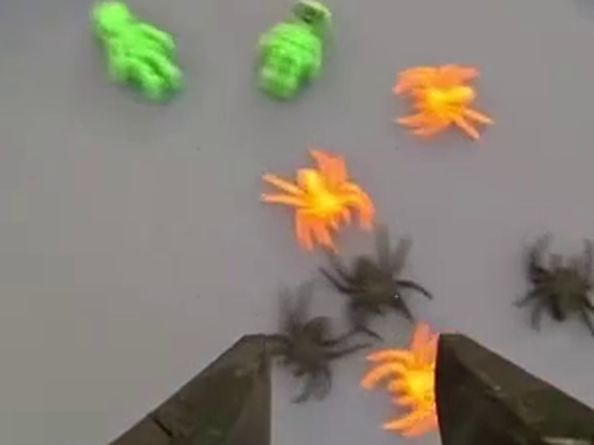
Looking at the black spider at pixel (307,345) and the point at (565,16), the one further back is the point at (565,16).
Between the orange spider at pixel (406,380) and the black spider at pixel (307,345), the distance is 1.2 inches.
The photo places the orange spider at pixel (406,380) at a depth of 7.2 inches.
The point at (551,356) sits 7.4 inches from the camera.
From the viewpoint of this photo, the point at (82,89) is 8.2 inches away.
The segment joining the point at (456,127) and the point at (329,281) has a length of 2.7 inches.
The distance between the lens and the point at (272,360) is 7.1 inches.
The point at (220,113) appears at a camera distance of 8.3 inches.
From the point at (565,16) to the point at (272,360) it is 6.5 inches.
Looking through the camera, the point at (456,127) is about 8.5 inches away.
